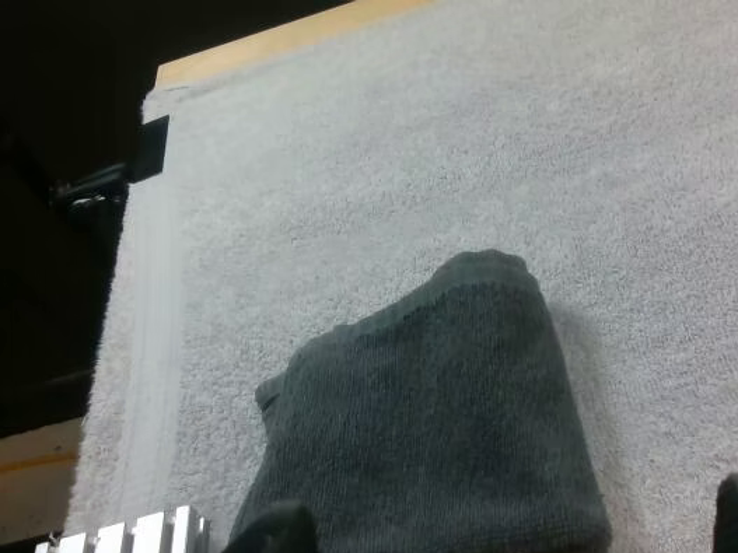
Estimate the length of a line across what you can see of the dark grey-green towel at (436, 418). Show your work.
True span ≈ 12.5 cm
Edges: (266, 449), (571, 395)
Apparent span = √((571 - 266)² + (449 - 395)²) = 310 px
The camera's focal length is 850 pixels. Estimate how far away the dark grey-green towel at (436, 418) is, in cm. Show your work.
Depth = focal length · true span / apparent span = 850 · 12.5 / 310 = 34.3 cm
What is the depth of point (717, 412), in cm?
34.9
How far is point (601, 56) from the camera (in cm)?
54.6
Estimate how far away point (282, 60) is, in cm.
64.4
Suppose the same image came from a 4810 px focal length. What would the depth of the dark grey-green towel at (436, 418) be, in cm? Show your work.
Depth = focal length · true span / apparent span = 4810 · 12.5 / 310 = 194.0 cm
